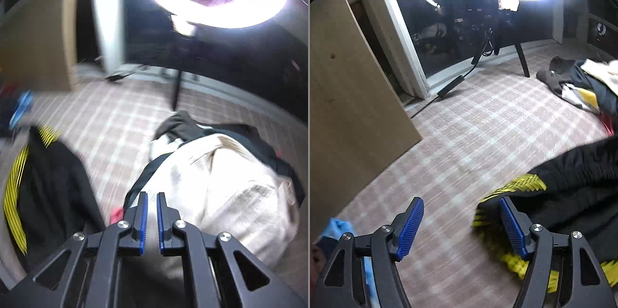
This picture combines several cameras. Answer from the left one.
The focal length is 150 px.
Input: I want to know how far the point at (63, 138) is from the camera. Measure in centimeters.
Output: Roughly 30.9 cm.
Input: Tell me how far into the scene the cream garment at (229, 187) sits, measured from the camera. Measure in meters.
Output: It's 0.110 m away.
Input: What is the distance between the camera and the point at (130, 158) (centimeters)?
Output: Estimated at 29.1 cm.
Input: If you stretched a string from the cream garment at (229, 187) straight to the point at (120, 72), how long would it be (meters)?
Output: Around 0.500 m, point to point.
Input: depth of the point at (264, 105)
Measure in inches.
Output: I'd estimate 16.8 in.
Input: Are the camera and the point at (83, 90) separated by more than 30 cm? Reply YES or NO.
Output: YES
